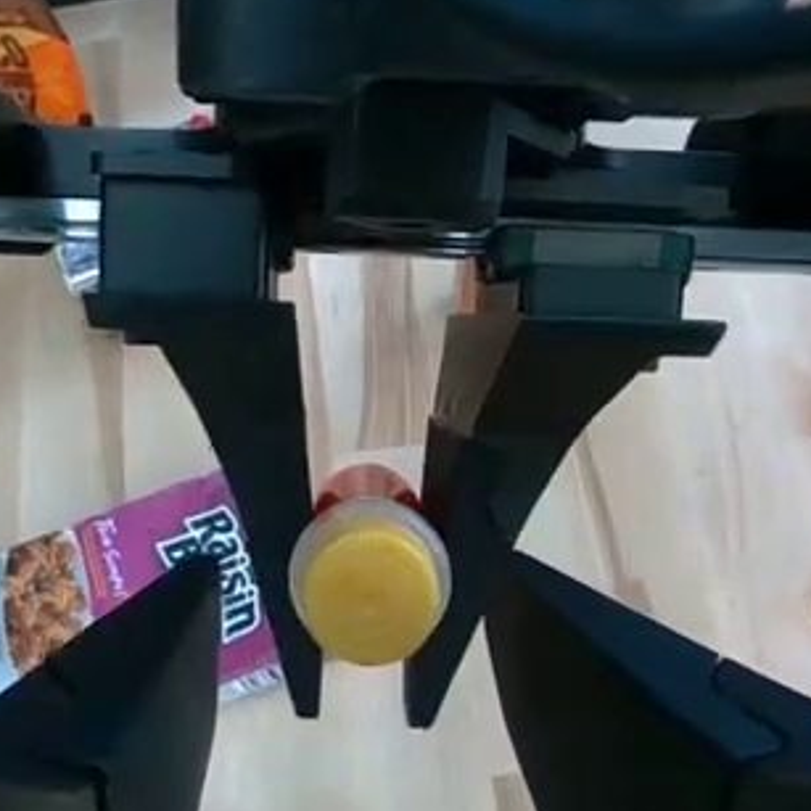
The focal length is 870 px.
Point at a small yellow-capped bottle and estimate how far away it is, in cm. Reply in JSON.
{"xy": [368, 561], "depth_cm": 10.0}
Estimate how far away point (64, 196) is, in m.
0.130
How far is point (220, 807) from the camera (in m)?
0.310
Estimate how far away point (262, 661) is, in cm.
28.9
